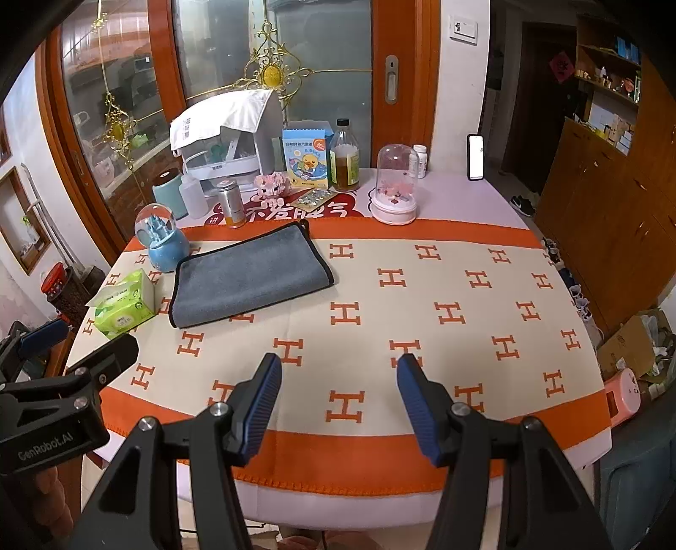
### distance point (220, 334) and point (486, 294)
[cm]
48.0 cm

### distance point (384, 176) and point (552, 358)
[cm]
49.4 cm

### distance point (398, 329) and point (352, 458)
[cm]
20.5 cm

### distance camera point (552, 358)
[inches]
13.0 in

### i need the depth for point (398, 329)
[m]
0.393 m

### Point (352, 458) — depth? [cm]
27.3 cm

